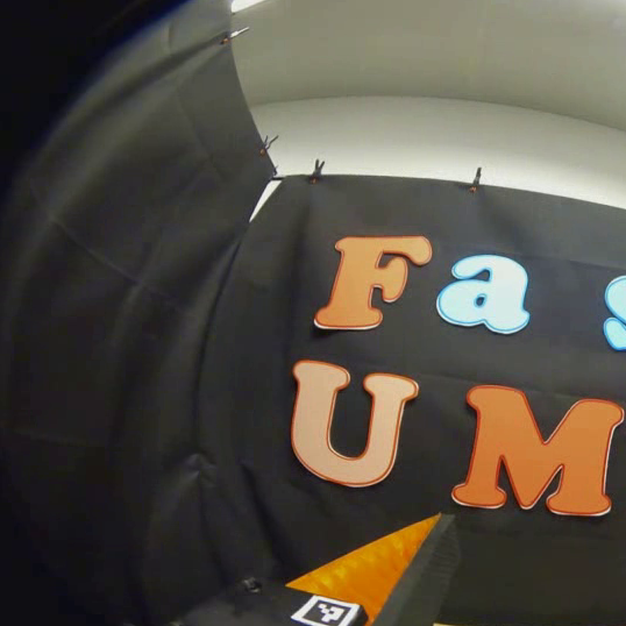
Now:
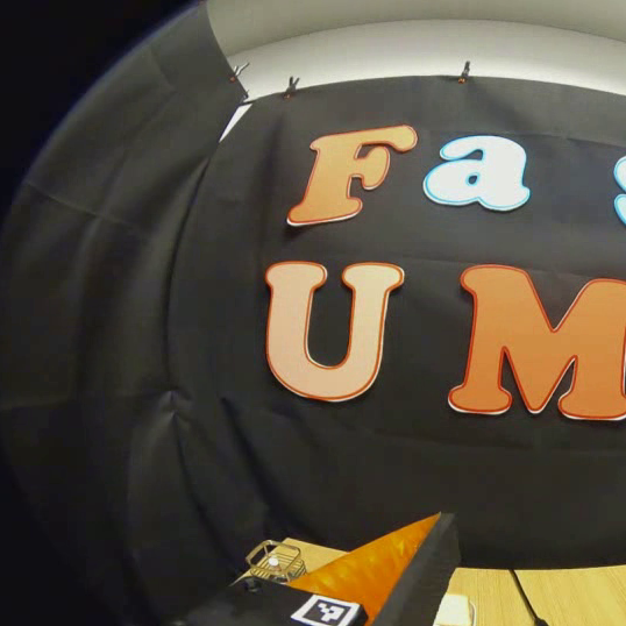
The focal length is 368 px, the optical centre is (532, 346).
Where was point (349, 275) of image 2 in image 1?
[370, 382]
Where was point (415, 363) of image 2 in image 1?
[425, 460]
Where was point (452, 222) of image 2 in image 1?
[460, 341]
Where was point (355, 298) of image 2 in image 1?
[374, 403]
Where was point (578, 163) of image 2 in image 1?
[574, 285]
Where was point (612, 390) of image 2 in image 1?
[594, 491]
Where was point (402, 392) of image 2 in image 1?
[412, 485]
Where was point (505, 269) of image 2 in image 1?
[505, 389]
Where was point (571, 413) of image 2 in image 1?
[557, 510]
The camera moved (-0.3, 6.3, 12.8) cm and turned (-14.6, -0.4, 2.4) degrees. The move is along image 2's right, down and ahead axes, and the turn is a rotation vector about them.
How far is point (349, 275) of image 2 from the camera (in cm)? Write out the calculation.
Same point in image 1: (370, 382)
Lens distortion: too large to triangulate
Depth by eye ≈ 62.4 cm
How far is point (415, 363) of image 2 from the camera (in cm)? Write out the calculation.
Same point in image 1: (425, 460)
Lens distortion: too large to triangulate
Depth by eye ≈ 62.0 cm
